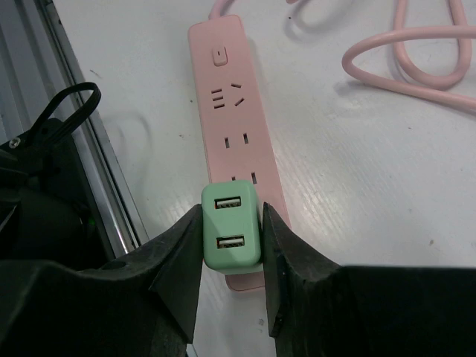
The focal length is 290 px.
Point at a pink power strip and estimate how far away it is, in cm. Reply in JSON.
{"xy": [239, 149], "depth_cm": 17.1}
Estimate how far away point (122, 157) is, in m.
0.21
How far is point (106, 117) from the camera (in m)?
0.22
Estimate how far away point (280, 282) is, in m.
0.08
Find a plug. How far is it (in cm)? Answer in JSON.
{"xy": [232, 245], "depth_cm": 12.4}
